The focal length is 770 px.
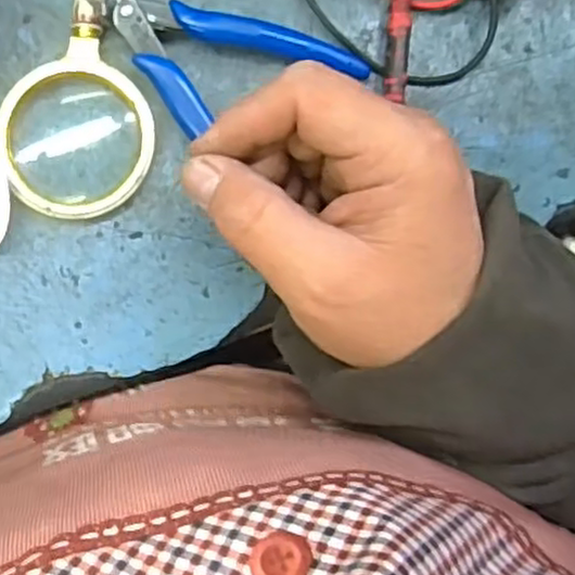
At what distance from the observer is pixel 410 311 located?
26.8 cm

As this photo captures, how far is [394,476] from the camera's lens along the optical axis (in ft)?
0.864

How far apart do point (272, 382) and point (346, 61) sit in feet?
0.486

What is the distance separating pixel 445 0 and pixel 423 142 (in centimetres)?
13.1

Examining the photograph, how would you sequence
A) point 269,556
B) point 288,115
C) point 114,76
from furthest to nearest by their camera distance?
point 114,76
point 288,115
point 269,556

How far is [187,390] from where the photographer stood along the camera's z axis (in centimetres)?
35.5

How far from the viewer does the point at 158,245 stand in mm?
336

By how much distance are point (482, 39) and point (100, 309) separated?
209mm

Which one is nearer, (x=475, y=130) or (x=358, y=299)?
(x=358, y=299)

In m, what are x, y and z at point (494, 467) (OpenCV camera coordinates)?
(0.073, 0.064, 0.309)

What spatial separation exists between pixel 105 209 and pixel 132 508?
0.134 meters

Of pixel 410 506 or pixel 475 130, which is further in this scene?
pixel 475 130

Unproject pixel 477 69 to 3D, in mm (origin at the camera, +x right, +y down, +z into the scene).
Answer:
(84, -99, 362)

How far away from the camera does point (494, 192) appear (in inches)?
11.81

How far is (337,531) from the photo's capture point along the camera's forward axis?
8.90 inches

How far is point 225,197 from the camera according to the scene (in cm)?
26.2

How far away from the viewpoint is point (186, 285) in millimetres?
337

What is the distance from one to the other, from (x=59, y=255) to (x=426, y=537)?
0.612ft

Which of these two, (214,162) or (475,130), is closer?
(214,162)

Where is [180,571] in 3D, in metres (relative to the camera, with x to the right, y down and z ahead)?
(-0.031, 0.079, 0.222)

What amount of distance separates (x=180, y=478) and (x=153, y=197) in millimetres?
131

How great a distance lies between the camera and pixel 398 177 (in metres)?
0.253

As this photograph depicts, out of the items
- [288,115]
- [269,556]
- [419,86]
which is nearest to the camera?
[269,556]
